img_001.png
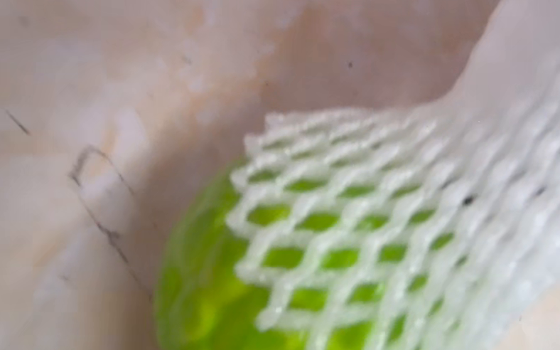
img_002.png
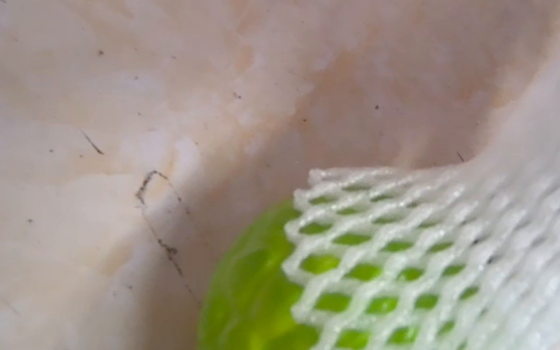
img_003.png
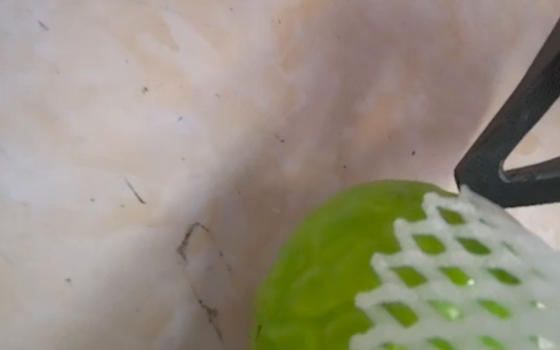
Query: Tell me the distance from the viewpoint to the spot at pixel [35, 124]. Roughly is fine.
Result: 149mm
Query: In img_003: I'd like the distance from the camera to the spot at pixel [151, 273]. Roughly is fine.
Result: 144mm
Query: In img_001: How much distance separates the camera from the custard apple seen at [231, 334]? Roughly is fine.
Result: 93mm
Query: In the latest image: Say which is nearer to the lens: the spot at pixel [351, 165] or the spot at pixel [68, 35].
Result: the spot at pixel [68, 35]
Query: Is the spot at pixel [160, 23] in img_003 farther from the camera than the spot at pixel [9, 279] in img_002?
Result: yes
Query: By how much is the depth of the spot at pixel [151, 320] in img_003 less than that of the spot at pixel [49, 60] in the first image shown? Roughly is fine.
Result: 30mm
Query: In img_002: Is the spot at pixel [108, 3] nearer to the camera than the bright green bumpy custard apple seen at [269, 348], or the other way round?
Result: the bright green bumpy custard apple seen at [269, 348]
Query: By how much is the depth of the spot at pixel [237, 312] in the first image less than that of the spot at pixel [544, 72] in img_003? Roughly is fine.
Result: 36mm
